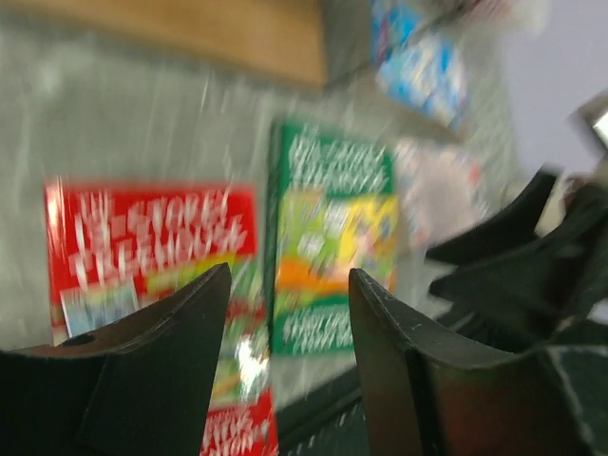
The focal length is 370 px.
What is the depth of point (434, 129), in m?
0.47
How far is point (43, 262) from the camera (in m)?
0.22
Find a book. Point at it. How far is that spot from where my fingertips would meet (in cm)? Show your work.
Where the fingertips would meet: at (287, 274), depth ≈ 14.9 cm
Book: at (332, 206), depth ≈ 33.7 cm
Forward = object depth - fingertip depth = 33.7 - 14.9 = 18.8 cm
Right of the fingertips ≈ 3.3 cm
Down from the fingertips ≈ -3.9 cm
Straight-line distance = √(forward² + right² + down²) = √(18.8² + 3.3² + (-3.9)²) = 19.5 cm
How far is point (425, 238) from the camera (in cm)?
41.8
